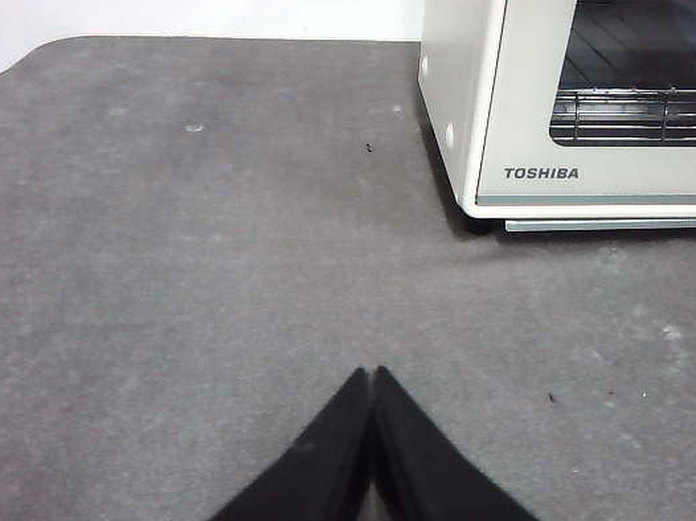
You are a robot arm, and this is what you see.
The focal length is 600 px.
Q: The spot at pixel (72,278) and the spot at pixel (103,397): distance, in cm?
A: about 9.5 cm
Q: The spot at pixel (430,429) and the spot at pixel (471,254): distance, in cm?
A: about 27.7 cm
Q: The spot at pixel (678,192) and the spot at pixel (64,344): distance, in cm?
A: about 33.8 cm
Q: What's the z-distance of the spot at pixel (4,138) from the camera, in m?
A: about 0.480 m
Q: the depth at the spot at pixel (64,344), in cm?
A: about 29.8 cm
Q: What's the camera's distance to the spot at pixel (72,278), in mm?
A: about 339 mm
